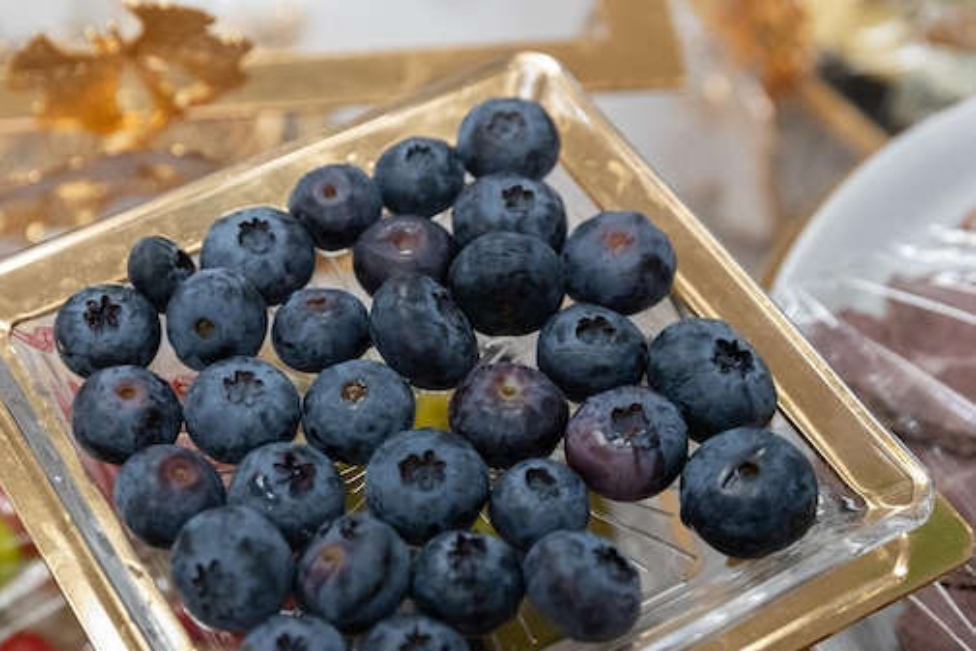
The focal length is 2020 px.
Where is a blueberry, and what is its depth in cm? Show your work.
Position in the image: (748, 493)
Opposite edges: (681, 485), (816, 501)
Size in pixels = sqrt((816 - 681)**2 + (501 - 485)**2) = 136 px
Actual size ~ 1.7 cm
Depth = focal length * actual size / size in pixels = 2020 * 1.7 / 136 = 25.2 cm
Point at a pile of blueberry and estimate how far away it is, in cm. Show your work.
Position in the image: (362, 410)
Opposite edges: (72, 422), (774, 410)
Size in pixels = sqrt((774 - 72)**2 + (422 - 410)**2) = 702 px
Actual size ~ 8.8 cm
Depth = focal length * actual size / size in pixels = 2020 * 8.8 / 702 = 25.3 cm
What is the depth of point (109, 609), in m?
0.25
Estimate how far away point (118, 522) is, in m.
0.26
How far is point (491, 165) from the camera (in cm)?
28.4
